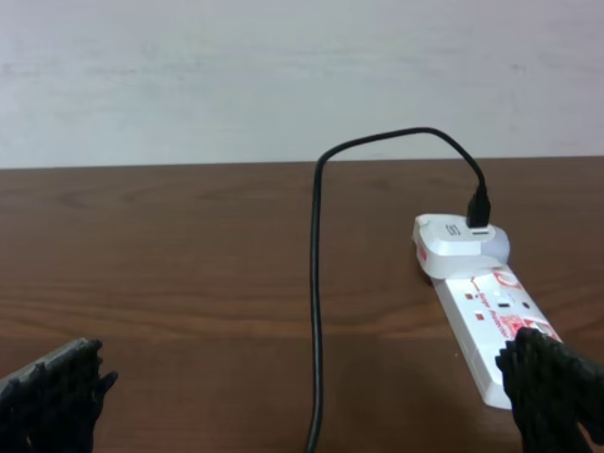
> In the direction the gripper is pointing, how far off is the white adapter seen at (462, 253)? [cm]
21.5 cm.
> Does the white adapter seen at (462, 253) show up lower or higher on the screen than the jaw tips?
Higher.
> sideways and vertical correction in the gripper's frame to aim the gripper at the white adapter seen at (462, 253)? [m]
Right by 0.135 m / down by 0.085 m.
